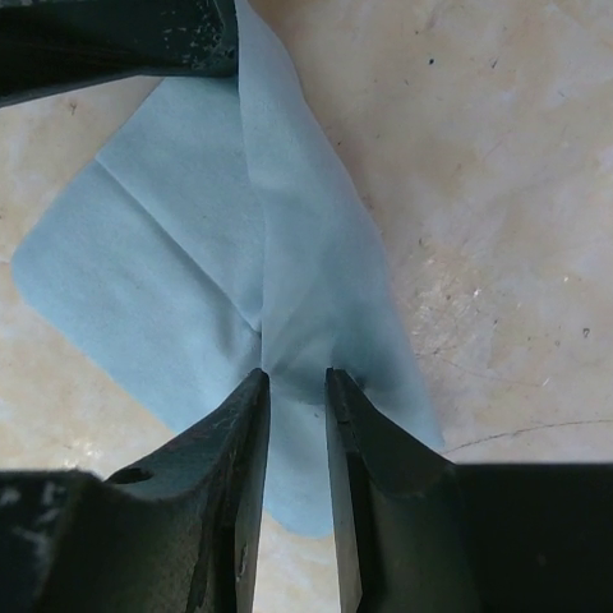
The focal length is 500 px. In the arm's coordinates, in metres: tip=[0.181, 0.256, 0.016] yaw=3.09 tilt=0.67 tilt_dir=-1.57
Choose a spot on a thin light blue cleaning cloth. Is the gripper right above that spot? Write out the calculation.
Thin light blue cleaning cloth: pixel (212, 252)
Going straight down, the gripper lands at: (300, 376)
Error right in the picture ≈ -0.026 m
Error up in the picture ≈ 0.037 m
Picture right, in the arm's axes = (cos(yaw), sin(yaw)) = (cos(3.09), sin(3.09)) = (-0.999, 0.052)
Picture up, in the arm's axes = (-sin(yaw), cos(yaw)) = (-0.052, -0.999)
Move = error right × picture right + error up × picture up = -0.026 × (-0.999, 0.052) + 0.037 × (-0.052, -0.999) = (0.024, -0.038) m
New position = tip + move = (0.181, 0.256) + (0.024, -0.038) = (0.205, 0.218) m
Distance to move = √(0.024² + (-0.038)²) = 0.045 m
Lined up (within 0.02 m)? 0.045 ≥ 0.02, so no
